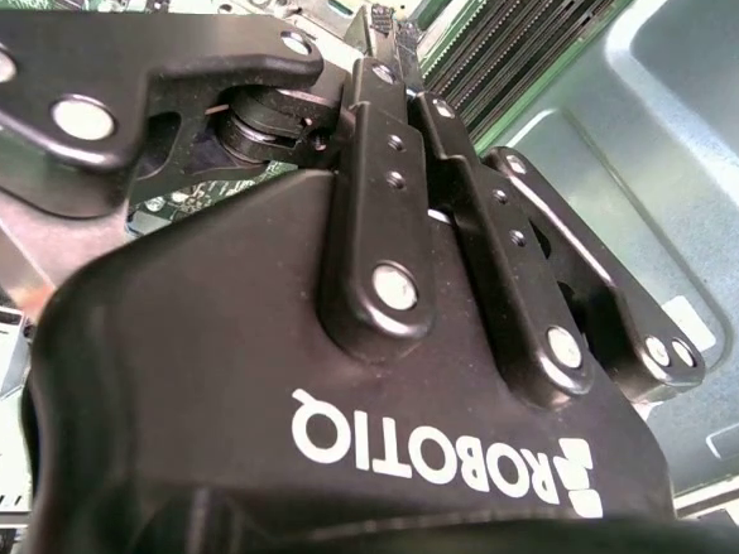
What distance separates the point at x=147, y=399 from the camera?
5.4 centimeters
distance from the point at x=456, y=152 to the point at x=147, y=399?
8.7 centimeters
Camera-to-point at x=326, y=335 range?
7.1 centimeters
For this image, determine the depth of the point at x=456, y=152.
11.6 centimeters
